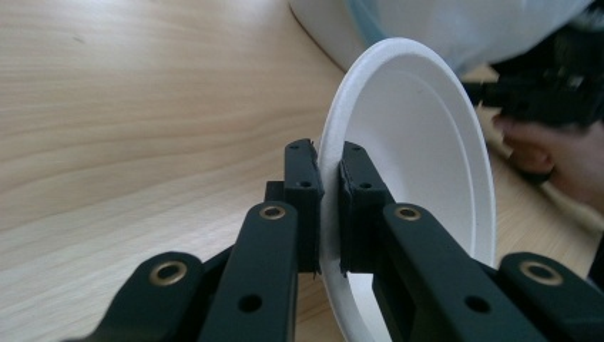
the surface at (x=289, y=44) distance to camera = 0.29 m.
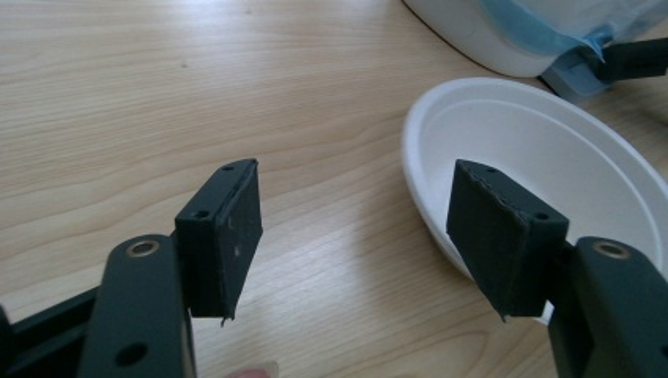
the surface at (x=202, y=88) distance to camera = 0.21 m.
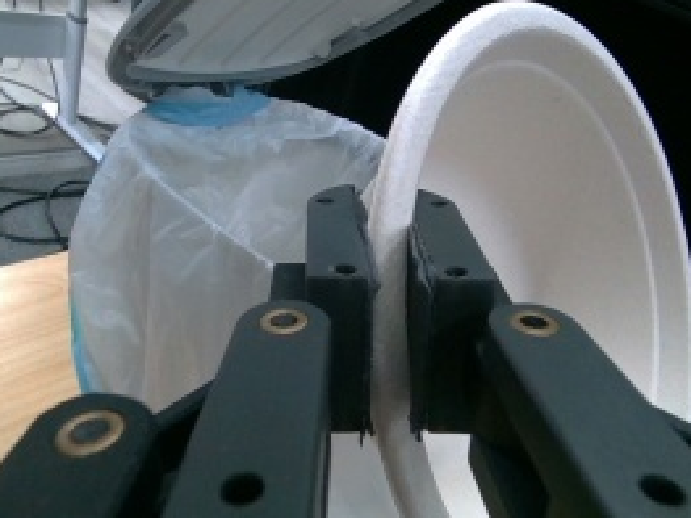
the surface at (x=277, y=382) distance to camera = 0.06 m.
